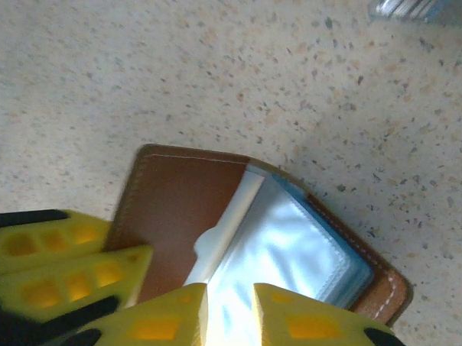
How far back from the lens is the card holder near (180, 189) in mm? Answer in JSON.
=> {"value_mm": 125}
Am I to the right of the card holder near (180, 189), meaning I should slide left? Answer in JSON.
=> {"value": true}
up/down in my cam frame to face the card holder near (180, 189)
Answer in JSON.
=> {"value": "up"}
